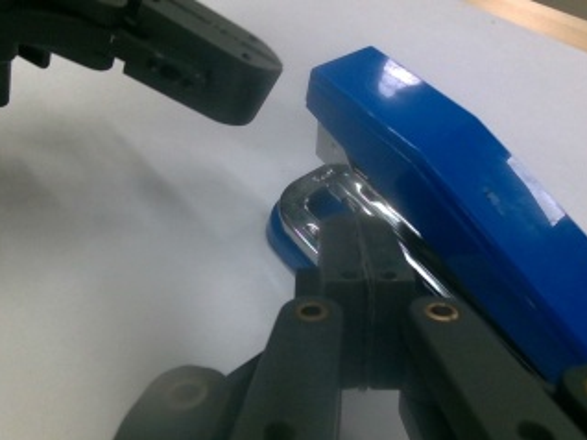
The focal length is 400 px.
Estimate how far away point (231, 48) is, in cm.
10.8
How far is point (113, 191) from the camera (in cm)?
15.9
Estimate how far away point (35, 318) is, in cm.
12.4
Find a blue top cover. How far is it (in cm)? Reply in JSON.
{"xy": [575, 317], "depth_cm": 8.0}
